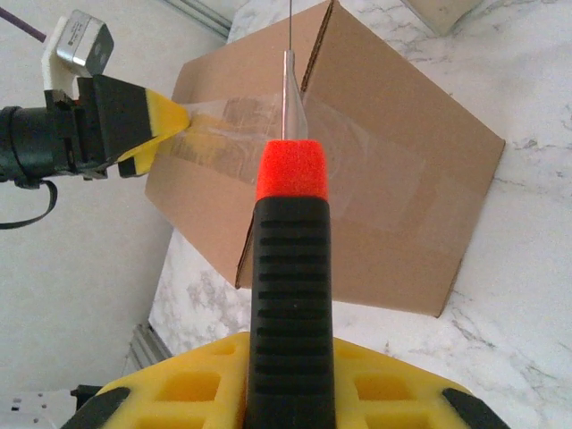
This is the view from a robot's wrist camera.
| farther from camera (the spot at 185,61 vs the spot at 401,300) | the spot at 185,61 |
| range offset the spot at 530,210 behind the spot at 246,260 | 5.7 centimetres |
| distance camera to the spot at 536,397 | 19.3 centimetres |
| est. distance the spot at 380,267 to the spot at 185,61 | 77.5 centimetres |
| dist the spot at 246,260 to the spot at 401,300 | 11.4 centimetres |
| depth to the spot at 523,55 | 24.5 centimetres |
